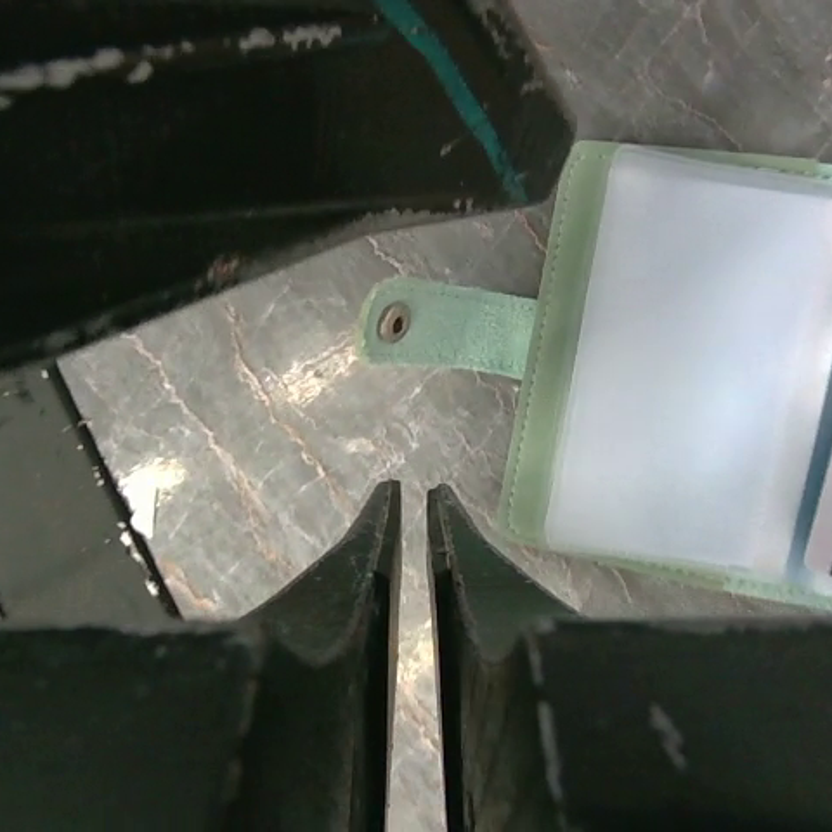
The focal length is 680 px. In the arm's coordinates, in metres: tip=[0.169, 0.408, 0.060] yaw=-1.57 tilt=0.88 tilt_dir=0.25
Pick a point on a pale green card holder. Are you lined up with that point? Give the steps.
Pale green card holder: pixel (456, 328)
Spot straight below the gripper: (458, 474)
Error right in the picture ≈ 0.000 m
Error up in the picture ≈ 0.041 m
Picture right, in the arm's axes = (cos(yaw), sin(yaw)) = (cos(-1.57), sin(-1.57)) = (0.001, -1.000)
Picture up, in the arm's axes = (-sin(yaw), cos(yaw)) = (1.000, 0.001)
Move = error right · picture right + error up · picture up = 0.000 · (0.001, -1.000) + 0.041 · (1.000, 0.001) = (0.041, 0.000) m
Goal = tip + move = (0.169, 0.408) + (0.041, 0.000) = (0.210, 0.408) m
Distance to move = √(0.041² + 0.000²) = 0.041 m
Lined up (within 0.02 m)? 0.041 ≥ 0.02, so no
